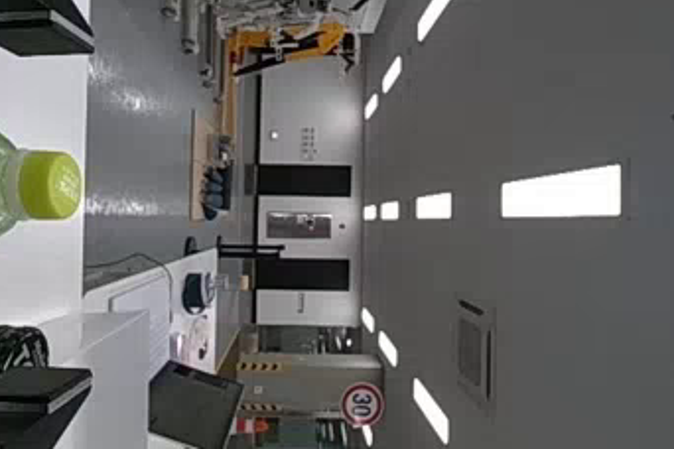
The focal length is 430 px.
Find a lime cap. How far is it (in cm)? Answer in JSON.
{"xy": [52, 184], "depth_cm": 17.3}
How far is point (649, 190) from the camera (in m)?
1.575
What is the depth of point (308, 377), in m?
4.747
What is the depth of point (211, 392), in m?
1.014
